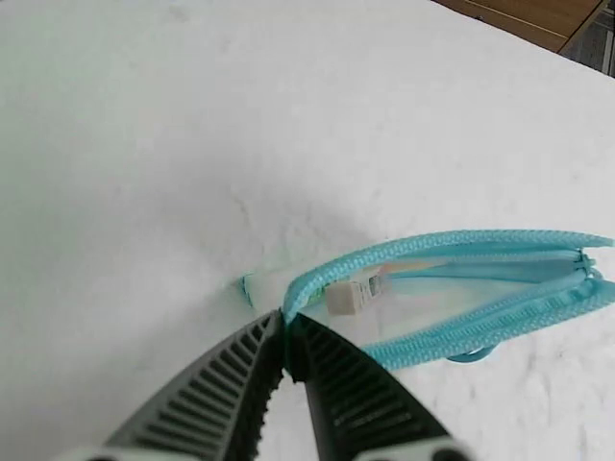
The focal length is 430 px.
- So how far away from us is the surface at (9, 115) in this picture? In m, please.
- 0.360 m
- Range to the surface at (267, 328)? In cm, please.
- 12.5 cm
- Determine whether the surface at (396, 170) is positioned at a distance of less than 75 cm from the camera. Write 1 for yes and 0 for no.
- 1
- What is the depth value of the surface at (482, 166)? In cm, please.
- 39.9 cm
